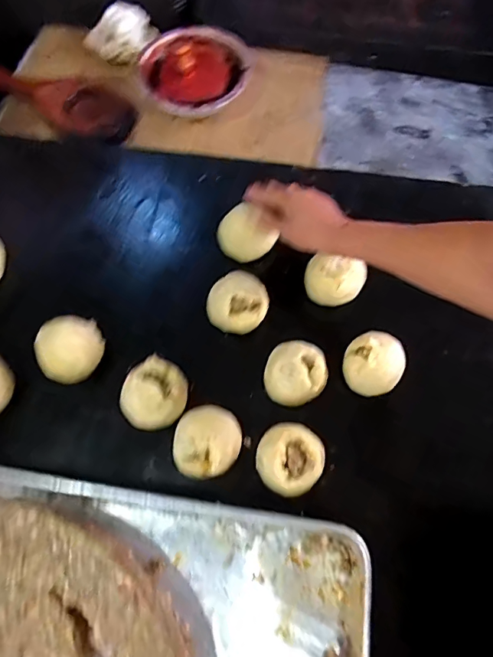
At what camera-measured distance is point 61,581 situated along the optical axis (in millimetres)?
447

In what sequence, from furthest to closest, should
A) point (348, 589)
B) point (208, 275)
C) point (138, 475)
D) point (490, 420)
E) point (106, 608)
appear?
point (208, 275), point (490, 420), point (138, 475), point (348, 589), point (106, 608)

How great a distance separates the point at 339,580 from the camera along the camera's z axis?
0.489 meters

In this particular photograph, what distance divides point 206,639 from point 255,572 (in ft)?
0.274

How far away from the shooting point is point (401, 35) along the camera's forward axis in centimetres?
82.4

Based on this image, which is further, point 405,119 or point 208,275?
point 405,119

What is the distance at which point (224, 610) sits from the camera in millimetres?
488

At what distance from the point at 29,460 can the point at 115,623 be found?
220 millimetres

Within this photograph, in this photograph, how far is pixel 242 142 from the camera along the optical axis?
2.604 feet

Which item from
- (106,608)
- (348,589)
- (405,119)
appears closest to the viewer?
(106,608)

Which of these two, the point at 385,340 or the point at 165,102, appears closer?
the point at 385,340

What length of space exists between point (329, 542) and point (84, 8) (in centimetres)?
95.9

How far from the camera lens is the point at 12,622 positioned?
17.12 inches

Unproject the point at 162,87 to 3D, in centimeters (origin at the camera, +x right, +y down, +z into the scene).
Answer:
(-13.4, -38.5, 71.3)

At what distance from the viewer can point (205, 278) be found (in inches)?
27.47

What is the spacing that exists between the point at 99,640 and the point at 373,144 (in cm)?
77.9

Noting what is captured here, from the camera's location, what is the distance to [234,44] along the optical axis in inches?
29.61

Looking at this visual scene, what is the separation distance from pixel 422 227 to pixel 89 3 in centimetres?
75.8

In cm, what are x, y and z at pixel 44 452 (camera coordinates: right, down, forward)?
(-25.2, 15.5, 55.5)

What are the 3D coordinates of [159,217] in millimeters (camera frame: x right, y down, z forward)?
(-132, -170, 678)

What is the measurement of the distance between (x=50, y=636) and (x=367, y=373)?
429 mm

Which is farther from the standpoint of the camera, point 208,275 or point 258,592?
point 208,275

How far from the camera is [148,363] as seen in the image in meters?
0.532
